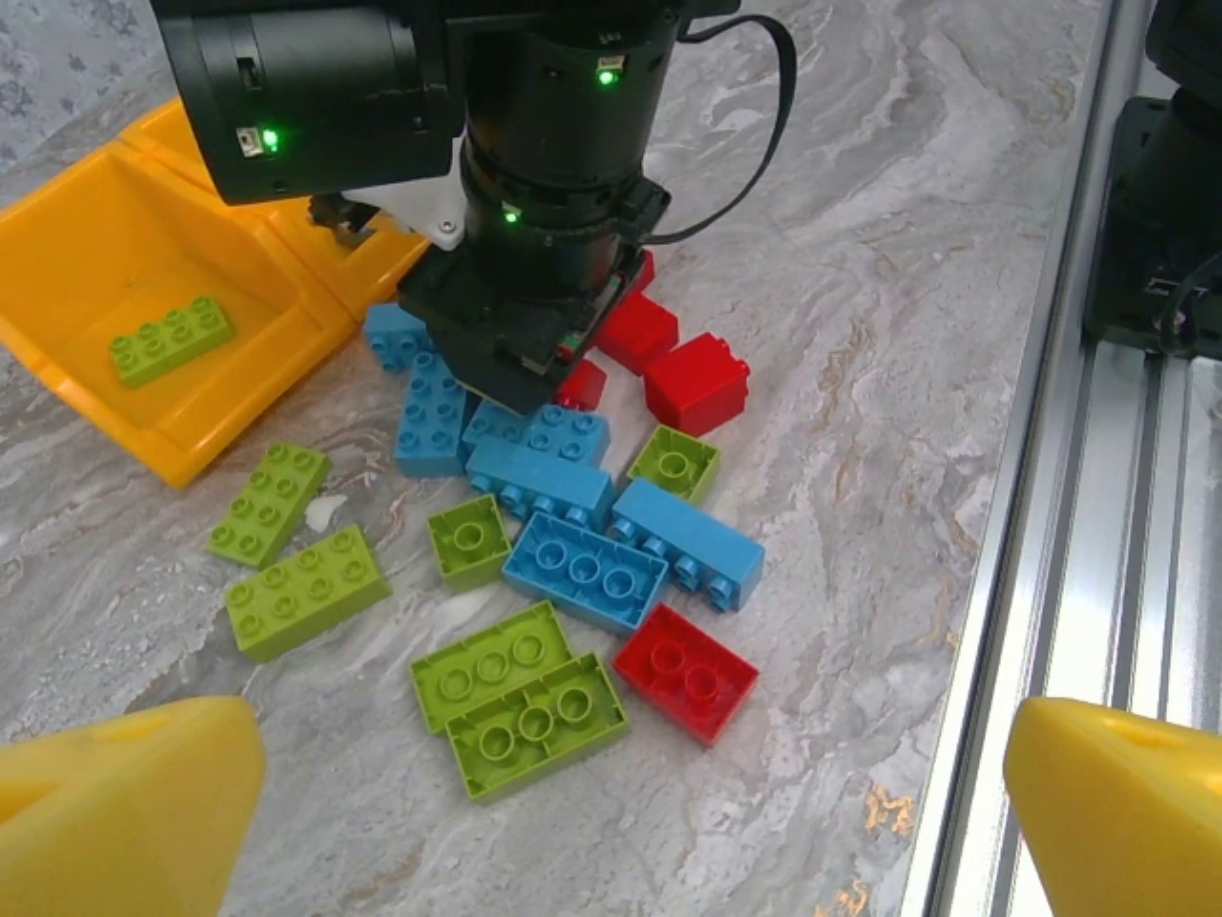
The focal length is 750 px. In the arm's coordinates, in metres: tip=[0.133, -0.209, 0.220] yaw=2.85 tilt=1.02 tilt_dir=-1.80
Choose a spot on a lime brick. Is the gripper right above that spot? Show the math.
Lime brick: pixel (172, 339)
Spot straight below the gripper: (693, 873)
Gap right in the picture ≈ -0.279 m
Gap up in the picture ≈ 0.262 m
Picture right, in the arm's axes = (cos(yaw), sin(yaw)) = (cos(2.85), sin(2.85)) = (-0.958, 0.287)
Picture up, in the arm's axes = (-sin(yaw), cos(yaw)) = (-0.287, -0.958)
Move = gap right × picture right + gap up × picture up = -0.279 × (-0.958, 0.287) + 0.262 × (-0.287, -0.958) = (0.192, -0.331) m
Goal = tip + move = (0.133, -0.209) + (0.192, -0.331) = (0.325, -0.540) m
Length of the move = √(0.192² + (-0.331)²) = 0.383 m
Lined up (within 0.02 m)? 0.383 ≥ 0.02, so no
